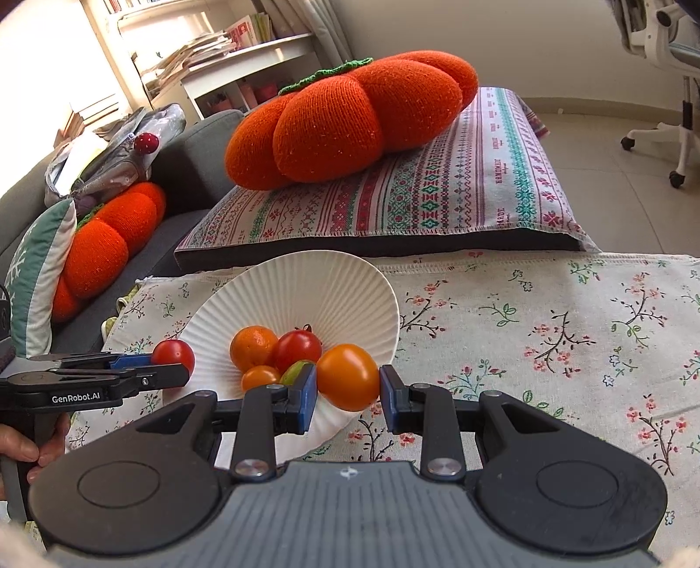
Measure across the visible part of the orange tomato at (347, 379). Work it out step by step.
Physical size ≈ 2.9 cm
Edge pixels: (347, 344), (347, 410)
Size in the image = 410 - 344 = 66 px
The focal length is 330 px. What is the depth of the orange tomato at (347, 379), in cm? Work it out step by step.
Depth = focal length · physical size / size in the image = 330 · 2.9 / 66 = 14.5 cm
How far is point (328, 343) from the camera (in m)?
0.268
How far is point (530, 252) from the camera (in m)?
0.263
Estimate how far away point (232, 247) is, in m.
0.416
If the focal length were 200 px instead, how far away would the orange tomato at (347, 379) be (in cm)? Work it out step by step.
Depth = focal length · physical size / size in the image = 200 · 2.9 / 66 = 8.8 cm
